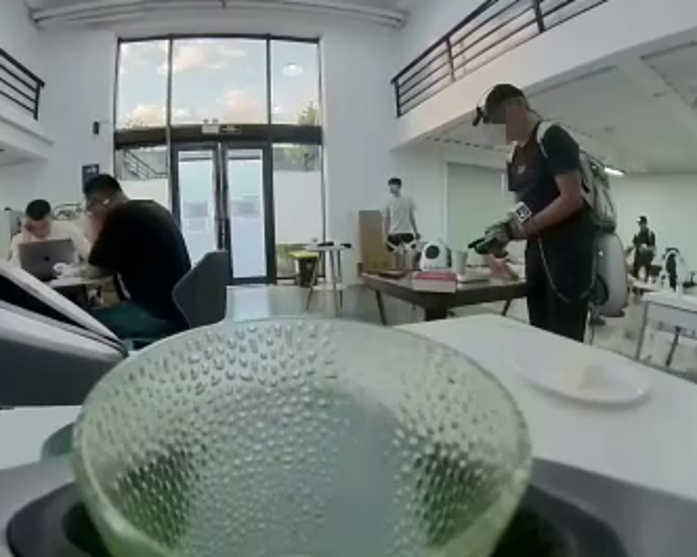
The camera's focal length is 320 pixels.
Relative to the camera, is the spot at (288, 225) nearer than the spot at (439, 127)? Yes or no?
no
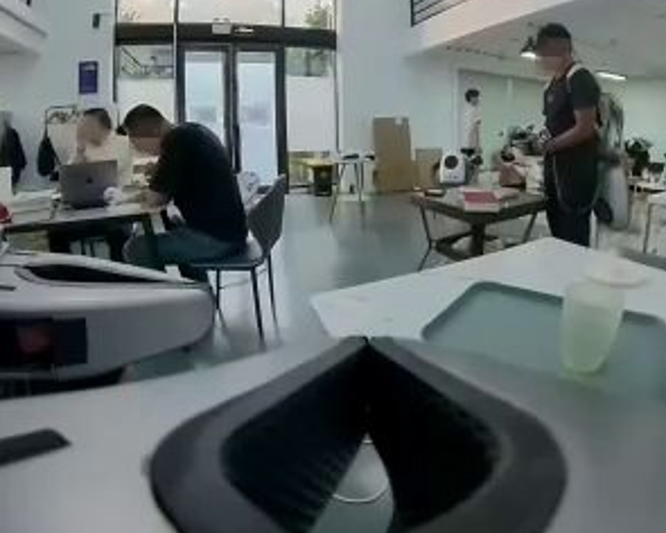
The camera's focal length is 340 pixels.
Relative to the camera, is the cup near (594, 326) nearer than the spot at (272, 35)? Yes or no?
yes
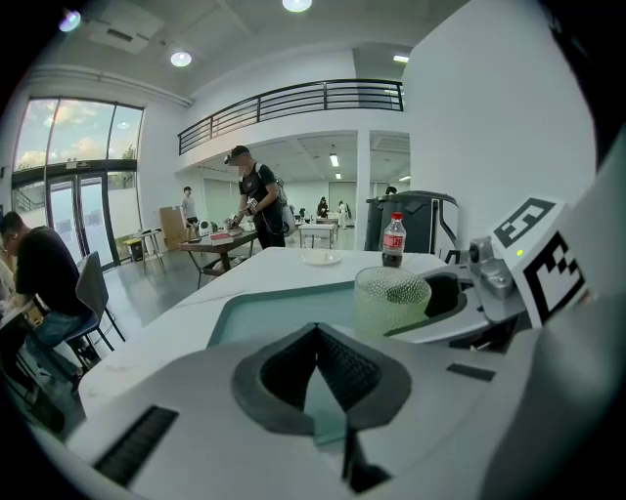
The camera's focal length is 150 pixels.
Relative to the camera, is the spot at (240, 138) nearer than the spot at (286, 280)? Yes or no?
no
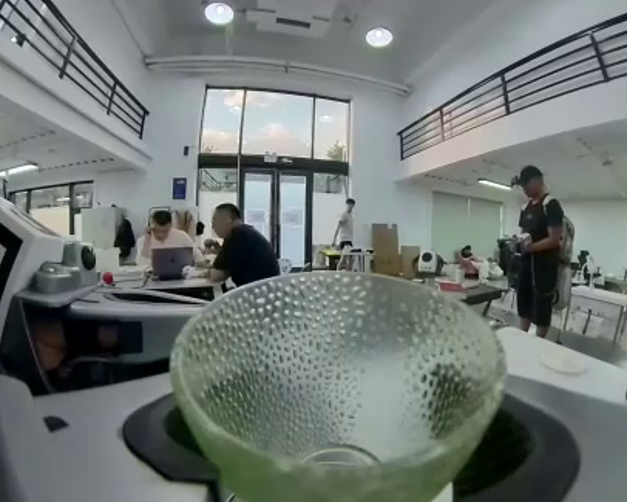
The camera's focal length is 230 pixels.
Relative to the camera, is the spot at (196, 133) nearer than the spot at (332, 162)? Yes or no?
yes
